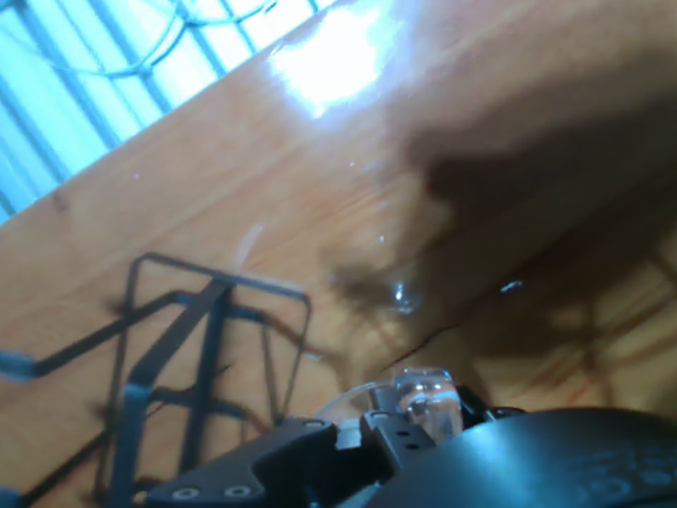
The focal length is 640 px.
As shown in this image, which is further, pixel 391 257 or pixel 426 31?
pixel 391 257

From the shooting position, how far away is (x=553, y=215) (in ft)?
1.352

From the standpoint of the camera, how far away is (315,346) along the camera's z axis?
44.3 cm

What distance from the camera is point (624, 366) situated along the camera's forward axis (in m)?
0.434

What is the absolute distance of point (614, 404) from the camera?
0.441 metres

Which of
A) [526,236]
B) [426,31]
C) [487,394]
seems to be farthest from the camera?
[487,394]

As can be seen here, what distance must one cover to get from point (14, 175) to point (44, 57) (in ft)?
0.272

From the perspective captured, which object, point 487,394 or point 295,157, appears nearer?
point 295,157

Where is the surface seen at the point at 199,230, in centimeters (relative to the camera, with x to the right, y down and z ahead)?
(-9.4, -1.6, 42.8)

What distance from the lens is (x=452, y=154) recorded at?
406mm

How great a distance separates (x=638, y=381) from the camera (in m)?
0.437

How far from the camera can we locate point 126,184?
0.424m

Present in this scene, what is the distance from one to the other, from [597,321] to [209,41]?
0.309m

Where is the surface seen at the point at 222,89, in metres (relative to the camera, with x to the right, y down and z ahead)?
(-0.074, -0.105, 0.405)

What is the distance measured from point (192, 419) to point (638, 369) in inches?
12.21

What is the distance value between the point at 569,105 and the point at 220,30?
0.220 m

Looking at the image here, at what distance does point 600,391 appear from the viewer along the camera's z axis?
0.440m

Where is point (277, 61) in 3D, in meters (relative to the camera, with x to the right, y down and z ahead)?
(-0.038, -0.121, 0.399)

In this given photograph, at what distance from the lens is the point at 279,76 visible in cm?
40.1

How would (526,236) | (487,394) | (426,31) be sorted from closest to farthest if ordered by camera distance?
(426,31) < (526,236) < (487,394)

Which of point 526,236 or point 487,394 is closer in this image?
point 526,236

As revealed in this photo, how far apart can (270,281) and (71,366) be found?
162 mm

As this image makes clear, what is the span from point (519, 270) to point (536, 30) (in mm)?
148
